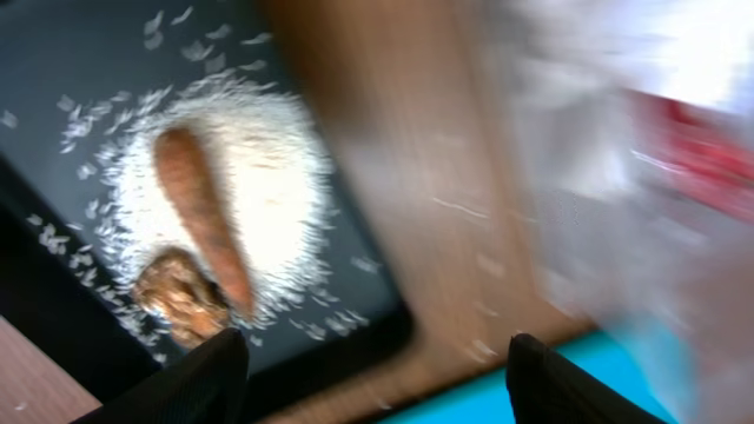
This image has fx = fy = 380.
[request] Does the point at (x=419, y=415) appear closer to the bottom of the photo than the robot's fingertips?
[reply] Yes.
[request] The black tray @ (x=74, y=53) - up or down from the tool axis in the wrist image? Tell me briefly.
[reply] Should be up.
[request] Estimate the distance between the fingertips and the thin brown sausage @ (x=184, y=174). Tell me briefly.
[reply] 16.3 cm from the fingertips.
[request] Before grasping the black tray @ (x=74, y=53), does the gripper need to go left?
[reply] Yes.
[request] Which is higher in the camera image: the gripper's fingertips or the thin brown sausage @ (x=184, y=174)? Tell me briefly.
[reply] In the camera image, the thin brown sausage @ (x=184, y=174) appears higher than the gripper's fingertips.
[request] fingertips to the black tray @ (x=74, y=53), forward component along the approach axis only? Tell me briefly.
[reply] Looks like 13.0 cm.
